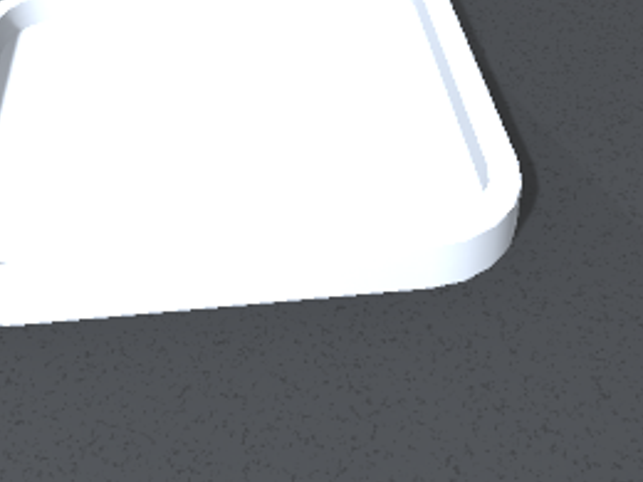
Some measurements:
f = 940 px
What's the distance from my viewpoint to the tray at (213, 144)? Round it.
Answer:
9 inches
What's the distance from my viewpoint to the spot at (208, 253)? Round it.
Answer:
7 inches
What's the distance from my viewpoint to the spot at (53, 241)? Round it.
Answer:
8 inches
What's the distance from my viewpoint to the spot at (535, 16)? Round it.
Answer:
10 inches
What's the distance from my viewpoint to the spot at (330, 127)? Round it.
Answer:
9 inches
What's the distance from my viewpoint to the spot at (154, 342)? Round it.
Answer:
7 inches
For this image, determine the depth of the spot at (253, 189). Round it.
Answer:
8 inches
Could you work out the distance between the spot at (53, 241) and the tray at (213, 144)? Round it.
Answer:
2 inches
